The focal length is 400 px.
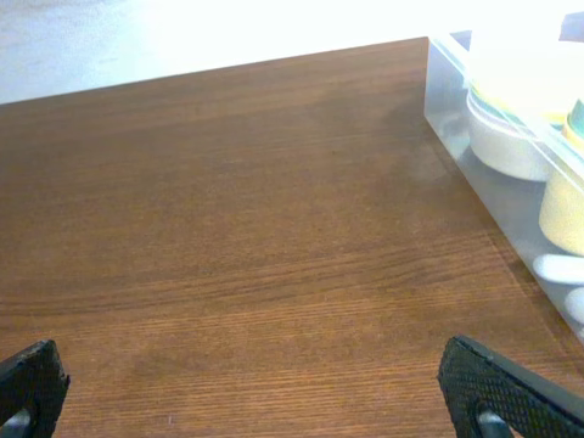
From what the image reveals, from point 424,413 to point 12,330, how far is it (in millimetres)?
281

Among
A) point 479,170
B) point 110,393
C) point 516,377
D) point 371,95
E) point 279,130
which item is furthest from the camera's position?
point 371,95

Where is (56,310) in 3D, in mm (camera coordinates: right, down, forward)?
(-176, 69, 280)

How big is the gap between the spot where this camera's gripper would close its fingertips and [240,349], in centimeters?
16.4

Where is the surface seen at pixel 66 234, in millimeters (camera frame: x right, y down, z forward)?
(-205, 14, 341)

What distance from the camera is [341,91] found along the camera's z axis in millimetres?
484

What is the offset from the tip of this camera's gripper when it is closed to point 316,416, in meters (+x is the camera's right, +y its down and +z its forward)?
(0.023, 0.075, 0.123)

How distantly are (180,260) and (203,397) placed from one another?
113mm

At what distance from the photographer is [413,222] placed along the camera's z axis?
319 mm

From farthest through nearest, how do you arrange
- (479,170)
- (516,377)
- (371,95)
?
(371,95), (479,170), (516,377)

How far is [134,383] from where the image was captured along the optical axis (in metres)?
0.236

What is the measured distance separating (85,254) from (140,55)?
13.93 inches

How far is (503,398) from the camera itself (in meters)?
0.077

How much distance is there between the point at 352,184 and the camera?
35.8 cm

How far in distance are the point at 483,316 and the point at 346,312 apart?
0.275 feet

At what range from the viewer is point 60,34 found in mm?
516

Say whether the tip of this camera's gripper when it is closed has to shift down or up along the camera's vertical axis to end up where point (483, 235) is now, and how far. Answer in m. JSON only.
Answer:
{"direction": "up", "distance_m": 0.022}

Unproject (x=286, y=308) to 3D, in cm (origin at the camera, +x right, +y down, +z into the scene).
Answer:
(-0.4, 6.1, 26.9)

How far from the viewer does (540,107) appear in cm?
37.0

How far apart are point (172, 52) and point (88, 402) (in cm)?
47.9

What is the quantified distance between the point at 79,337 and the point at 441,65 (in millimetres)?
352

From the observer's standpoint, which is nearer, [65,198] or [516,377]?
[516,377]

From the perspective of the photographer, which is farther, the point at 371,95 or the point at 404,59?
the point at 404,59

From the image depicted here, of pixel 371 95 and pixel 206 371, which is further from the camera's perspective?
pixel 371 95

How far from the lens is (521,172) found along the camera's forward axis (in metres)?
0.257

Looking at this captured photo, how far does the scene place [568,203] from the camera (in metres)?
0.220

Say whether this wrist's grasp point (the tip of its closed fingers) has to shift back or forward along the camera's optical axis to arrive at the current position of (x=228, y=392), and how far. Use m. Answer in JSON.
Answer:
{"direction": "forward", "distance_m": 0.135}
